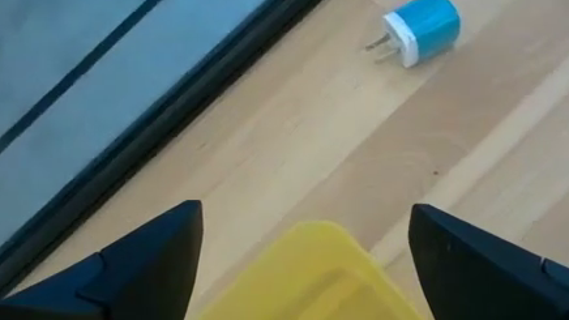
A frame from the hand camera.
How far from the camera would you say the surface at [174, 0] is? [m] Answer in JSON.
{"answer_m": 1.552}
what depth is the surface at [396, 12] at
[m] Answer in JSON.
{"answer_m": 0.245}
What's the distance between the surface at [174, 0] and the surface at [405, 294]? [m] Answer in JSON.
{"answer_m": 1.567}
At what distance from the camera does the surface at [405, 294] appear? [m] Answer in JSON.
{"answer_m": 0.218}
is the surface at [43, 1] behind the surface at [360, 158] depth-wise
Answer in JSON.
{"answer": true}
